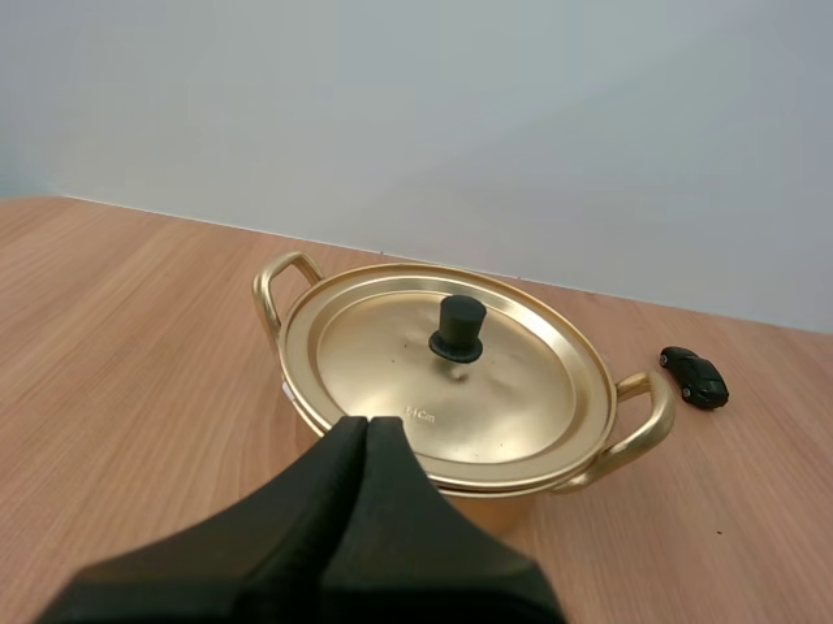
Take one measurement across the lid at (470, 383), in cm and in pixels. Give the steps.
Actual span ≈ 16.4 cm
Edge pixels: (294, 304), (601, 442)
Apparent span = √((601 − 294)² + (442 − 304)²) = 337 px
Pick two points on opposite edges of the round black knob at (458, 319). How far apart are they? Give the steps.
Actual span ≈ 3.2 cm
Edge pixels: (454, 360), (461, 295)
Apparent span = √((461 − 454)² + (360 − 295)²) = 65 px
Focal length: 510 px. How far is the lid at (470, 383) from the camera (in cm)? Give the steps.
Distance from the camera = focal length × actual span / apparent span = 510 × 16.4 / 337 = 24.8 cm
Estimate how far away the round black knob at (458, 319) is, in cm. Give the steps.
Distance from the camera = focal length × actual span / apparent span = 510 × 3.2 / 65 = 25.1 cm
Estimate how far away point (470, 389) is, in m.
0.235
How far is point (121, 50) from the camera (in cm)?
39.8
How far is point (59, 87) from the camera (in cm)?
41.5
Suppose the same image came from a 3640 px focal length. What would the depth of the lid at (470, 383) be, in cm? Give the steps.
Distance from the camera = focal length × actual span / apparent span = 3640 × 16.4 / 337 = 177.1 cm
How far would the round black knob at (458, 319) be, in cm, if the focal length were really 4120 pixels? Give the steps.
Distance from the camera = focal length × actual span / apparent span = 4120 × 3.2 / 65 = 202.8 cm
